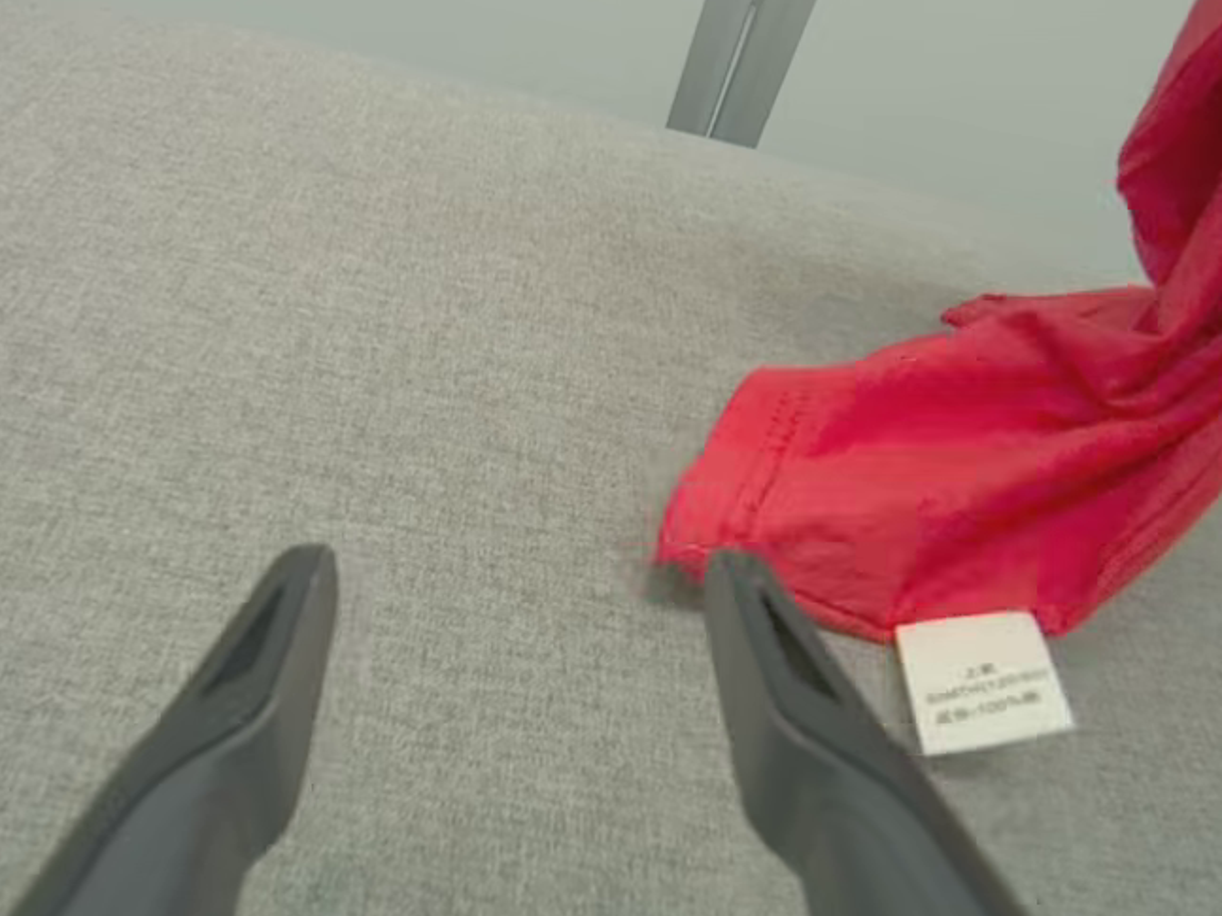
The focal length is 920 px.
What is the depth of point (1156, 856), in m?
0.171
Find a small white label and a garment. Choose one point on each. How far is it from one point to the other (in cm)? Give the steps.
Small white label: at (984, 686), depth ≈ 17.7 cm
Garment: at (892, 441), depth ≈ 20.6 cm
Offset across the image ≈ 5.1 cm
Depth offset = 20.6 - 17.7 = 2.9 cm
Distance = √(offset across the image² + depth offset²) = √(5.1² + 2.9²) = 5.9 cm
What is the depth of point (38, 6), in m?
0.363
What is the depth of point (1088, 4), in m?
0.610
